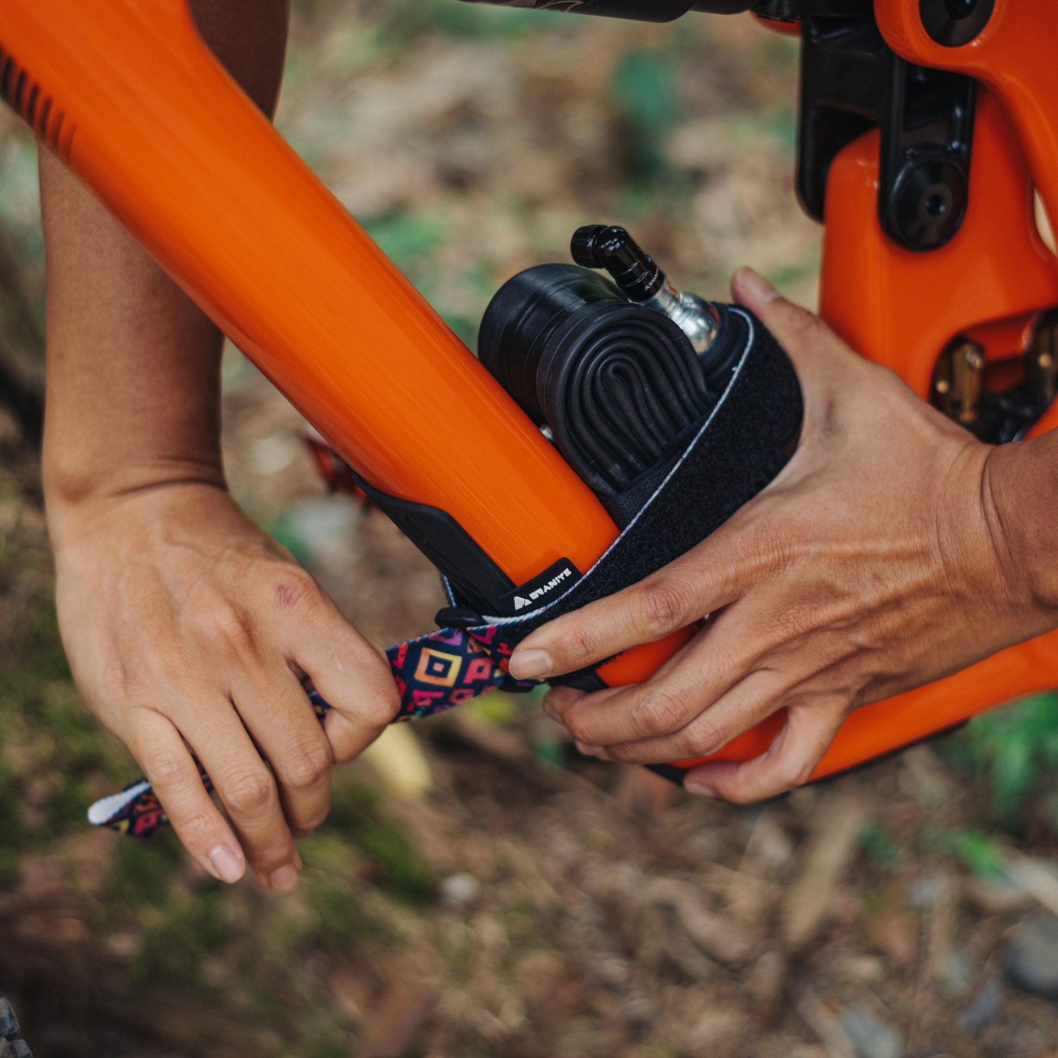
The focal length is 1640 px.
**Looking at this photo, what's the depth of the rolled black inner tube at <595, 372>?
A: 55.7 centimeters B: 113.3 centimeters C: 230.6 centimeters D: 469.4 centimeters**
A

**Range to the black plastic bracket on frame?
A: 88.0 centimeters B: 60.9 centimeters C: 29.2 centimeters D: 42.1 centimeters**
B

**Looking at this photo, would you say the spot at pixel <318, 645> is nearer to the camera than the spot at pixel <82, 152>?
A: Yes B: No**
B

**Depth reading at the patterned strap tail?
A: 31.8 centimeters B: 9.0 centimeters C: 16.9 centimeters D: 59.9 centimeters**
D

